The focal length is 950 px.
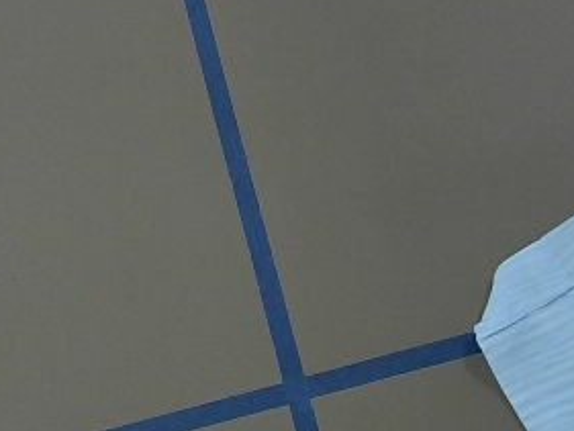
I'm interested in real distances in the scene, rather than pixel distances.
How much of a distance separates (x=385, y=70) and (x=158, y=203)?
0.126 m

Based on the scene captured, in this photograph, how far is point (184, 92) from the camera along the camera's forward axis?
466 millimetres

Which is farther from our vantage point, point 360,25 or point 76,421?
point 360,25

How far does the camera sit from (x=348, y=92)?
458 millimetres

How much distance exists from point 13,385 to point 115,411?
5.0 centimetres

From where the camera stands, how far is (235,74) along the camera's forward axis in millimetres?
466

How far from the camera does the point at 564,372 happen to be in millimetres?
412

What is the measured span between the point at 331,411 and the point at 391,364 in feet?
0.110

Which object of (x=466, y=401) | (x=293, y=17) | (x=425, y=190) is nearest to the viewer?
(x=466, y=401)

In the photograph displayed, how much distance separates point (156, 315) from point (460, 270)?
5.54 inches

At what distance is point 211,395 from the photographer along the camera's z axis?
42.5 centimetres

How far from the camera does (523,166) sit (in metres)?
0.441

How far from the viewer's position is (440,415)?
41.4cm

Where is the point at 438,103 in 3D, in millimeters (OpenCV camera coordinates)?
(72, -53, 453)

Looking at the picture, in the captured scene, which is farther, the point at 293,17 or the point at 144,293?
the point at 293,17

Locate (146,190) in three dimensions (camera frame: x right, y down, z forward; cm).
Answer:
(-6.8, -1.2, 45.4)

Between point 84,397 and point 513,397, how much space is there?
0.628ft

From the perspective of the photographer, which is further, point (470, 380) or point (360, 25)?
point (360, 25)

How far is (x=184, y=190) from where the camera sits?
0.453 metres

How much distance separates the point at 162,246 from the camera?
44.6 centimetres

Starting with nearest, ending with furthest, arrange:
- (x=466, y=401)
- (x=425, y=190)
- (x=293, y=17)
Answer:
1. (x=466, y=401)
2. (x=425, y=190)
3. (x=293, y=17)

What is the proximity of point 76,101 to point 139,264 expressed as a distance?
0.091 meters

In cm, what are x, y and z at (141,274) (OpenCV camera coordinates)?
(-6.8, 2.8, 44.3)
